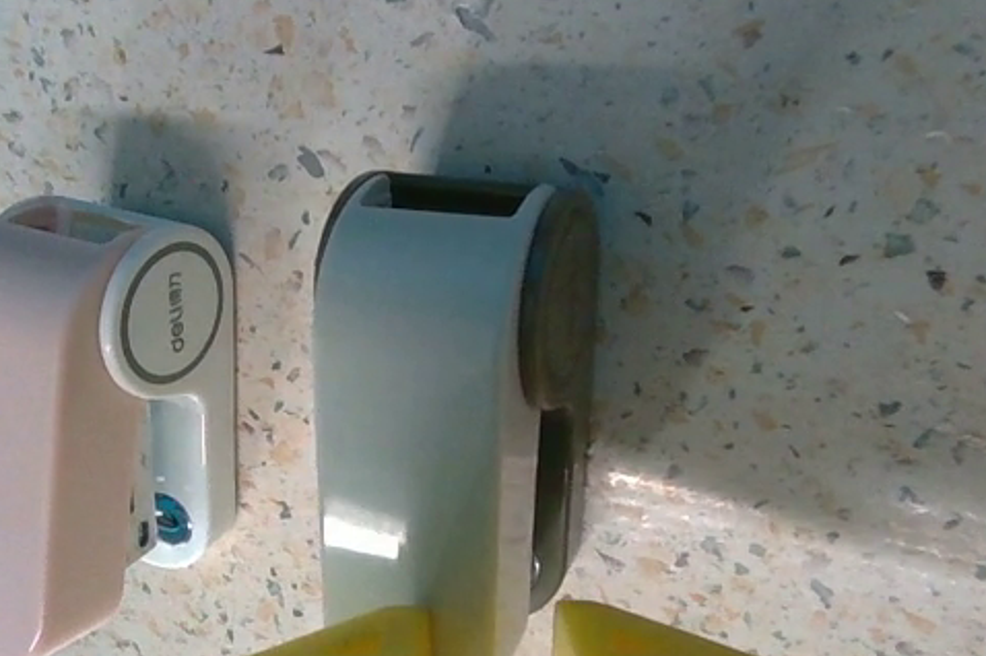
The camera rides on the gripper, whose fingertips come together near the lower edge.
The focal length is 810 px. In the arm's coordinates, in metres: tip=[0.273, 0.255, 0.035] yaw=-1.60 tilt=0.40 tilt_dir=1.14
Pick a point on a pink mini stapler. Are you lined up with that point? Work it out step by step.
Pink mini stapler: at (34, 456)
Going straight down, the gripper lands at: (491, 640)
Gap right in the image ≈ -0.062 m
Gap up in the image ≈ 0.016 m
Image right, in the arm's axes = (cos(yaw), sin(yaw)) = (cos(-1.60), sin(-1.60)) = (-0.029, -1.000)
Image up, in the arm's axes = (-sin(yaw), cos(yaw)) = (1.000, -0.029)
Move = gap right × image right + gap up × image up = -0.062 × (-0.029, -1.000) + 0.016 × (1.000, -0.029) = (0.018, 0.062) m
Target = tip + move = (0.273, 0.255) + (0.018, 0.062) = (0.291, 0.317) m
Distance to move = √(0.018² + 0.062²) = 0.065 m
Lined up (within 0.02 m)? 0.065 ≥ 0.02, so no
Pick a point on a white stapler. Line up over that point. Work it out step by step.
White stapler: at (423, 436)
Going straight down, the gripper lands at: (491, 640)
Gap right in the image ≈ -0.006 m
Gap up in the image ≈ 0.027 m
Image right, in the arm's axes = (cos(yaw), sin(yaw)) = (cos(-1.60), sin(-1.60)) = (-0.029, -1.000)
Image up, in the arm's axes = (-sin(yaw), cos(yaw)) = (1.000, -0.029)
Move = gap right × image right + gap up × image up = -0.006 × (-0.029, -1.000) + 0.027 × (1.000, -0.029) = (0.027, 0.005) m
Target = tip + move = (0.273, 0.255) + (0.027, 0.005) = (0.300, 0.260) m
Distance to move = √(0.027² + 0.005²) = 0.027 m
Lined up already (within 0.02 m)? 0.027 ≥ 0.02, so no
